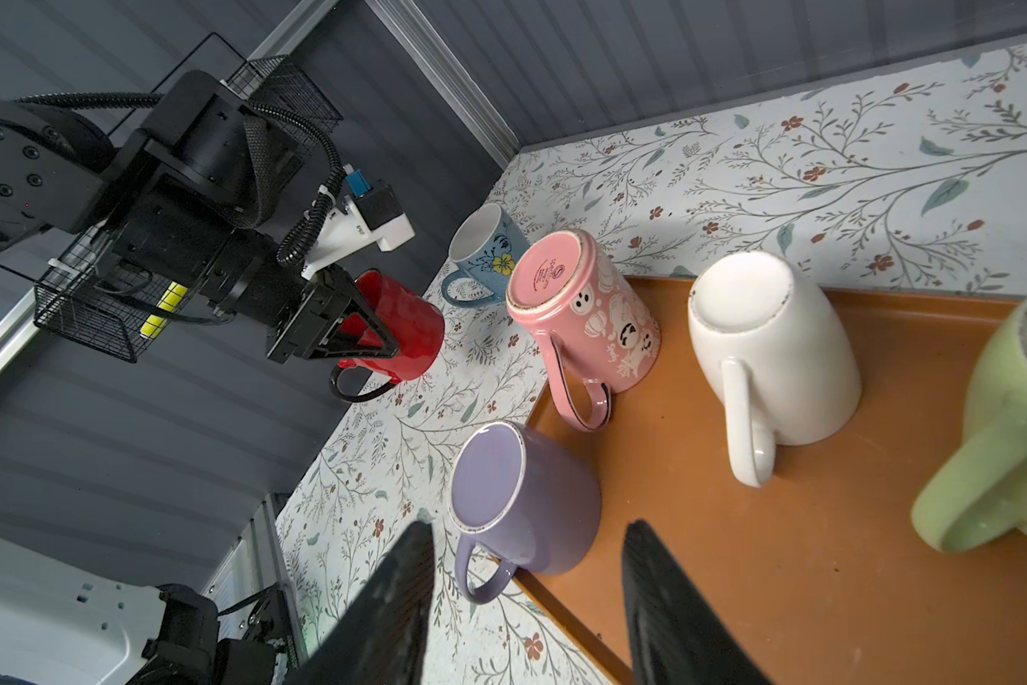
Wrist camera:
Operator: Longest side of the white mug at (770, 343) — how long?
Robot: 4.6in.
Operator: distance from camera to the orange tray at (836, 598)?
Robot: 8.3in.
